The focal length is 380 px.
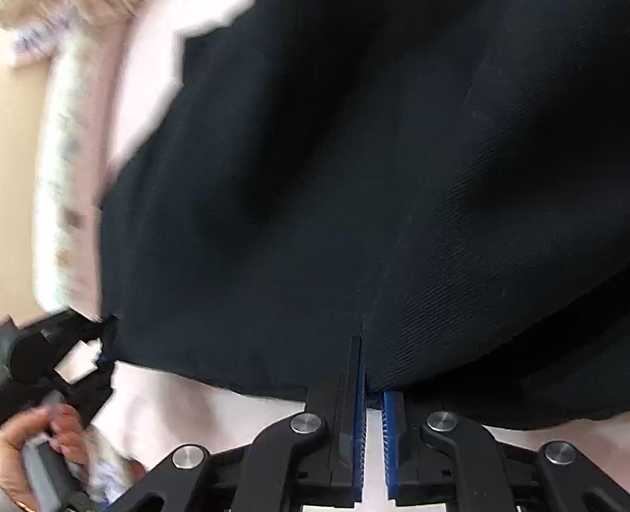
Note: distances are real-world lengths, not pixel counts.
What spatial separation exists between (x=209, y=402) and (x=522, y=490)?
0.311m

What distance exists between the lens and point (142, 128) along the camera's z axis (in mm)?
470

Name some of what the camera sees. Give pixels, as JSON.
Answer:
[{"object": "pants", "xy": [497, 158]}]

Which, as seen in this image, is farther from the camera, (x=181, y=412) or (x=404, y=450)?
(x=181, y=412)

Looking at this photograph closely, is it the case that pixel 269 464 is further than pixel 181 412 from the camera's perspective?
No

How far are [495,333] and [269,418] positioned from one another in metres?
0.203

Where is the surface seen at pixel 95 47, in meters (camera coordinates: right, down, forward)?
(-0.438, -0.387, 0.559)

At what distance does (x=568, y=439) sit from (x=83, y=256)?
688mm

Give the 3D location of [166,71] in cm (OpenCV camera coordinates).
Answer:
(-19.9, -23.1, 42.1)

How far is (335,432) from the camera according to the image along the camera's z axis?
8.1 cm

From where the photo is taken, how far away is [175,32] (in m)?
0.413

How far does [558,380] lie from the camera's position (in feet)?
0.356

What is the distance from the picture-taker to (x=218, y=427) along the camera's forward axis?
312mm

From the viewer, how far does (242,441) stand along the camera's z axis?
28.2 cm

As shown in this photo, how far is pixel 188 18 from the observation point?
1.269ft

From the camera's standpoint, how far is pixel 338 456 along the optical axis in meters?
0.073

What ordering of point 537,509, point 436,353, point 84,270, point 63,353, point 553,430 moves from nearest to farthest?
1. point 537,509
2. point 436,353
3. point 553,430
4. point 63,353
5. point 84,270
